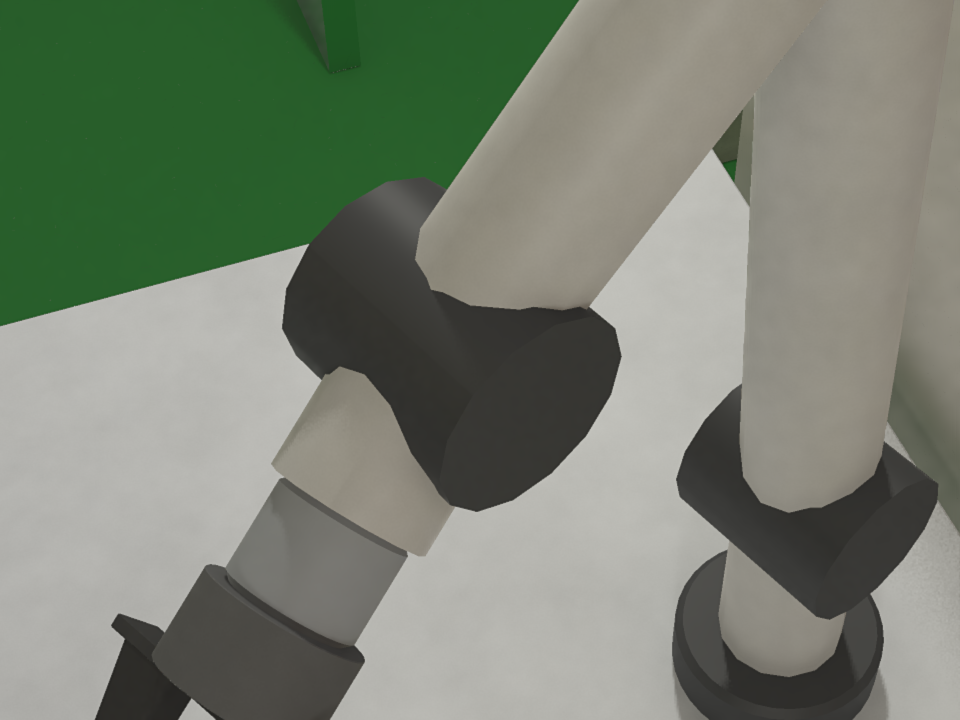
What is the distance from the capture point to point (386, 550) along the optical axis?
24.10 inches

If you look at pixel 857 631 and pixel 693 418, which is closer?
pixel 857 631

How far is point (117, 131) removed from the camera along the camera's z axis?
249.8 cm

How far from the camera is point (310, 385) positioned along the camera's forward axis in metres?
1.087

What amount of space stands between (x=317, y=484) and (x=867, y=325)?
23.1 cm

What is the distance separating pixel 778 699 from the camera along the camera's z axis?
900 mm

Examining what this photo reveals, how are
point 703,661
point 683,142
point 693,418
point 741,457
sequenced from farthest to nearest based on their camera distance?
point 693,418, point 703,661, point 741,457, point 683,142

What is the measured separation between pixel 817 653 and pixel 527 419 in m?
0.352

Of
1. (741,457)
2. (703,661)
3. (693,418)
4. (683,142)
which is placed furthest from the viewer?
(693,418)

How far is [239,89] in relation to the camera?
2.549 m

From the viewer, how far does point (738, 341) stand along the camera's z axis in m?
1.101

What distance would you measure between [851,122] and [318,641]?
0.832 feet

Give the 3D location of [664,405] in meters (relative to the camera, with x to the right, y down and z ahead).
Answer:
(0.111, 0.027, 1.070)

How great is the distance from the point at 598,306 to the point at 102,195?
4.704 feet

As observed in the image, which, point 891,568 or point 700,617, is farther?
point 700,617

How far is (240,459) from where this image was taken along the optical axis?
1051 mm

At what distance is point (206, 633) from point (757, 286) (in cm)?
25.5

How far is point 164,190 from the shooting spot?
7.936ft

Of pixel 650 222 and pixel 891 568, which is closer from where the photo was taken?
pixel 650 222

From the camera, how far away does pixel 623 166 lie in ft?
1.834

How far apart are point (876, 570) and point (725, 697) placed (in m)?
0.119

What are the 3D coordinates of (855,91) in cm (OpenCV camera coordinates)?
(12.4, -8.9, 58.6)

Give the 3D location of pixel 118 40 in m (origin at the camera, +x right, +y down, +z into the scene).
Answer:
(-0.536, -0.473, 2.626)
